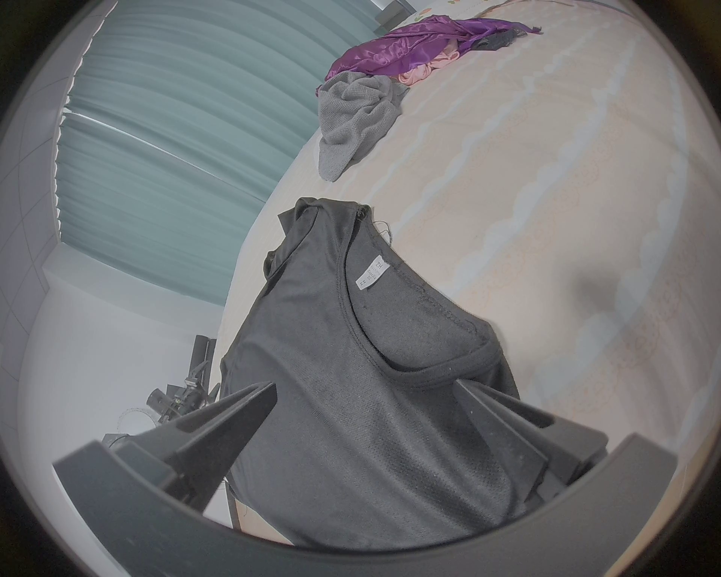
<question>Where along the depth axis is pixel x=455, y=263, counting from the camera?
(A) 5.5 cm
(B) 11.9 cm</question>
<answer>B</answer>
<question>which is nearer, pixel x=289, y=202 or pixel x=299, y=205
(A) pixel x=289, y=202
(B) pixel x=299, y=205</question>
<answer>B</answer>
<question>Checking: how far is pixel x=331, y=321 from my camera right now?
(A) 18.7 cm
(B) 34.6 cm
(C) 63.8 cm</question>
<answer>A</answer>
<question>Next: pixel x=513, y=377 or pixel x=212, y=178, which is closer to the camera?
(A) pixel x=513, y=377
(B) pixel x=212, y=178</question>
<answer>A</answer>
